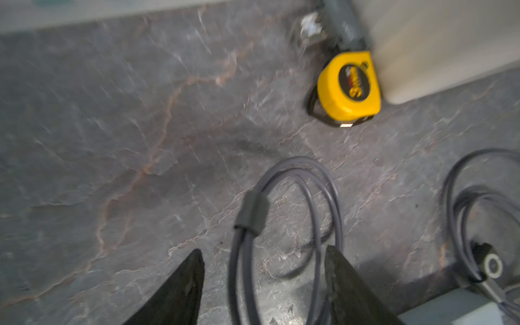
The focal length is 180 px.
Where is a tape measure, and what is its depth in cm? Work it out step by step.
Location: (345, 90)
Endpoints: (312, 91), (379, 87)
Apparent size = sqrt((379 - 312)**2 + (91 - 87)**2) = 67 px
Real size ~ 6.1 cm
Distance = focal length * real size / apparent size = 180 * 6.1 / 67 = 16.4 cm
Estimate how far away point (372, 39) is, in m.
0.182
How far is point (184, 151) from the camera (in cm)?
15.8
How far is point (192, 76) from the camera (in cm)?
16.6
